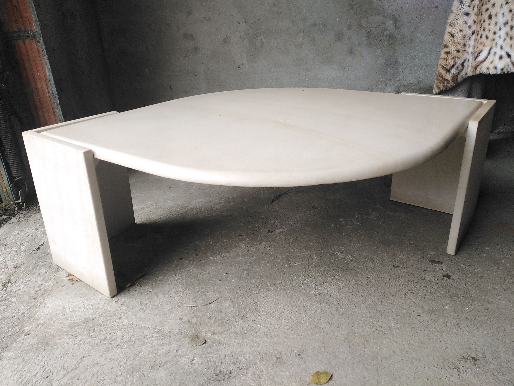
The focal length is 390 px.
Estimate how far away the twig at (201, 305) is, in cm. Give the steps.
Edges: (177, 306), (219, 297)
Real size ≈ 10.8 cm
Size in the image = √((219 - 177)² + (306 - 297)²) = 43 px
Distance = focal length · real size / size in the image = 390 · 10.8 / 43 = 98.0 cm
